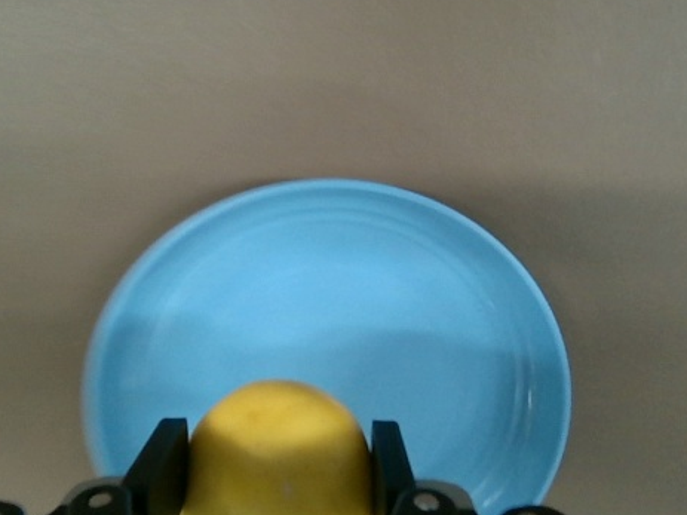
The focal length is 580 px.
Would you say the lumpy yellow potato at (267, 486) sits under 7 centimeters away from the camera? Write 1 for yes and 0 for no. 0
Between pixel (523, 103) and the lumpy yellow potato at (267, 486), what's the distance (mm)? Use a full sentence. The direct distance between pixel (523, 103) and the lumpy yellow potato at (267, 486) works out to 177 millimeters.
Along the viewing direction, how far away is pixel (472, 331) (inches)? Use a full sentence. In this image, the depth of pixel (472, 331) is roughly 9.7 inches.
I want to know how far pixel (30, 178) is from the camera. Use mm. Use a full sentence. From the lens, pixel (30, 178) is about 231 millimeters away.
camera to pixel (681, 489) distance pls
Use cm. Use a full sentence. Along the camera's viewing axis, pixel (681, 489) is 28.3 centimeters out.
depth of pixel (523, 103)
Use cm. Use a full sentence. Seen from the camera, pixel (523, 103) lies at a depth of 23.3 centimeters.
